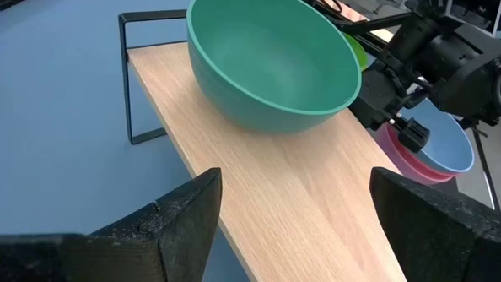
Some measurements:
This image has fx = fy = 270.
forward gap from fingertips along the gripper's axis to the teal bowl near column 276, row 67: 20.1 cm
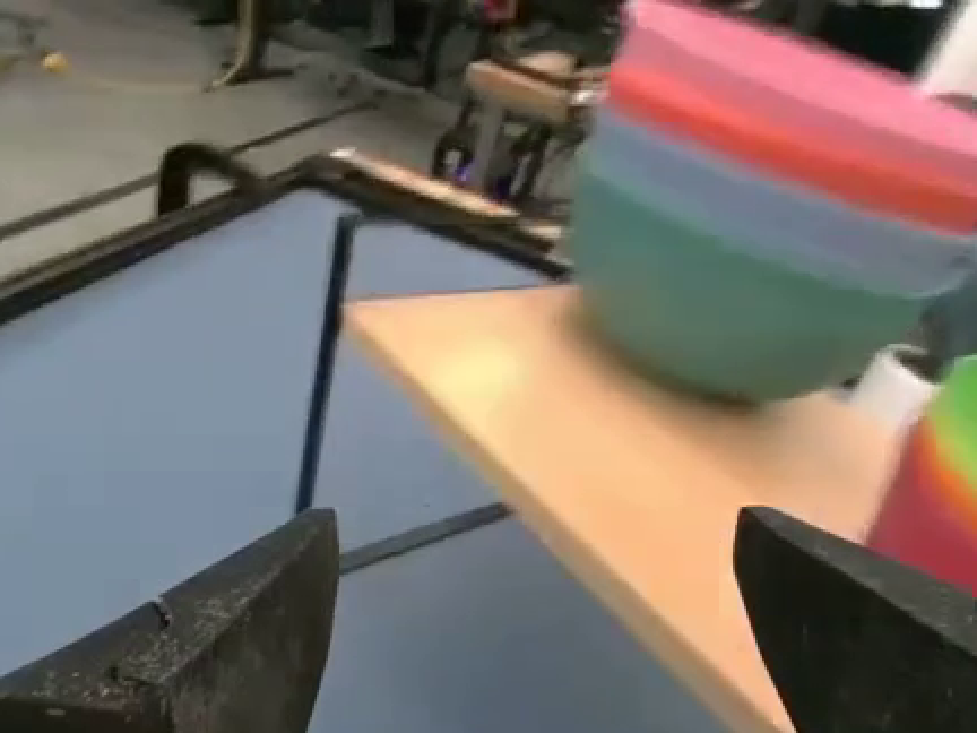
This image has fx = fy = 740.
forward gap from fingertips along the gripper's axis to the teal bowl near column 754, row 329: 14.8 cm
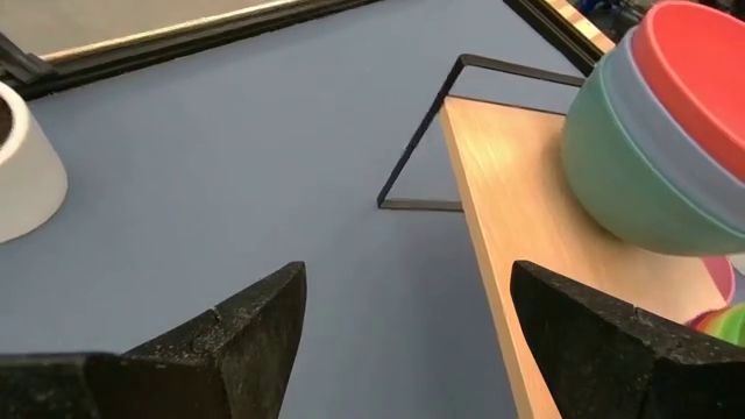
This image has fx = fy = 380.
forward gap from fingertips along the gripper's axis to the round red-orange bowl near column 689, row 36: 15.5 cm
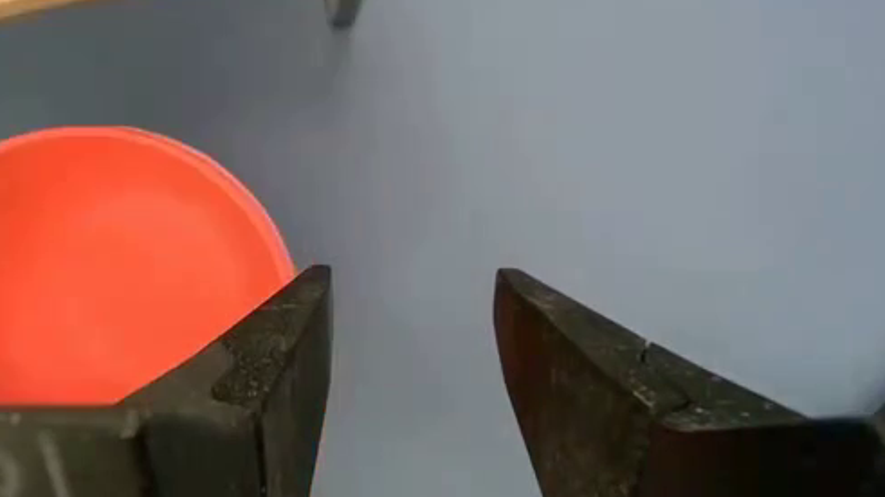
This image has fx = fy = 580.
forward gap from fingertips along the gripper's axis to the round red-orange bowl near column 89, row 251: 16.8 cm
